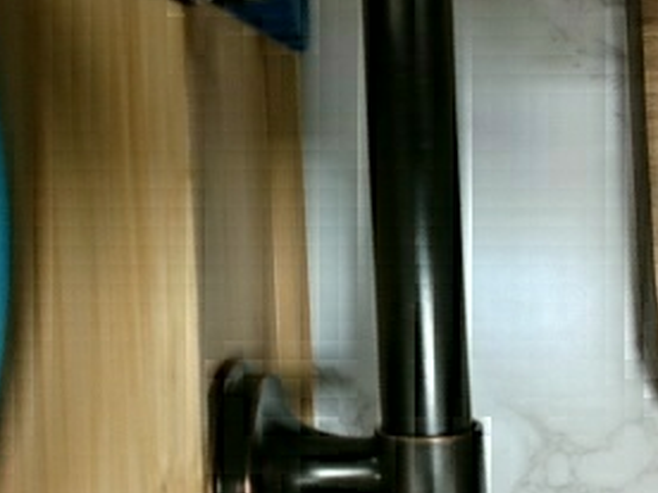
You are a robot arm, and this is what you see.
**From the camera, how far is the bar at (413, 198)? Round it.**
0.16 metres.

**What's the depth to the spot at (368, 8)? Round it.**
0.17 metres.

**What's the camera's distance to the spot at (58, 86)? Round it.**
0.13 metres.

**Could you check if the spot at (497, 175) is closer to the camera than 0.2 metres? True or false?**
False.

